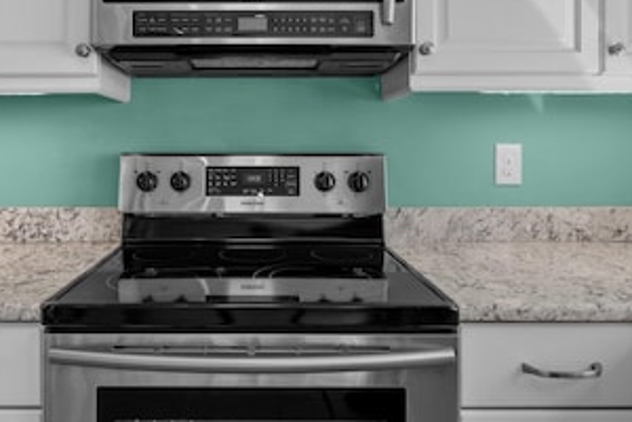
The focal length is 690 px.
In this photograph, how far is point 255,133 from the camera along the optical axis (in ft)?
6.43

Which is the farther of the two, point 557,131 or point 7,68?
point 557,131

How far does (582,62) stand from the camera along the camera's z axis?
5.43 feet

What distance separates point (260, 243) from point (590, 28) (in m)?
0.97

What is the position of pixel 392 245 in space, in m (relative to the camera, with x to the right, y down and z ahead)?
(0.21, 0.09, 1.95)

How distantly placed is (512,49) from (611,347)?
0.69 metres

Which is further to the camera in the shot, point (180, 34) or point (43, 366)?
point (180, 34)

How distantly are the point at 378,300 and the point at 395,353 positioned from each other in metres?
0.10

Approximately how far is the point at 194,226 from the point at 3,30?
696 mm

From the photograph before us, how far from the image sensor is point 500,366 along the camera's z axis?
1.35m

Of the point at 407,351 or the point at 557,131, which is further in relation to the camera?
the point at 557,131

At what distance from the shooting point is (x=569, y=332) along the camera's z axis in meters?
1.35

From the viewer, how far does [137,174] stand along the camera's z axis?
1825mm

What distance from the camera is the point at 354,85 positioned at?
6.48ft

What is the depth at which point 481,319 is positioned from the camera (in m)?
1.33

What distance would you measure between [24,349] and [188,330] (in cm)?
31

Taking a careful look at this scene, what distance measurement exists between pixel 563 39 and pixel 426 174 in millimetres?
539

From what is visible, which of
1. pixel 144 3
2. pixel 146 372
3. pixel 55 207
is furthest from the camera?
pixel 55 207

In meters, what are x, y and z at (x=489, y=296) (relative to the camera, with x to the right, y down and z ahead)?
(0.33, 0.16, 1.38)

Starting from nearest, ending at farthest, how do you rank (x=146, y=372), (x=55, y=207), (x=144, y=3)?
1. (x=146, y=372)
2. (x=144, y=3)
3. (x=55, y=207)

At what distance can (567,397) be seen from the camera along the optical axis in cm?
136

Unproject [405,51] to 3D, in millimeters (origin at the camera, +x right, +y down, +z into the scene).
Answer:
(205, -371, 1609)

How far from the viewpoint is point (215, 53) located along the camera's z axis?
63.2 inches
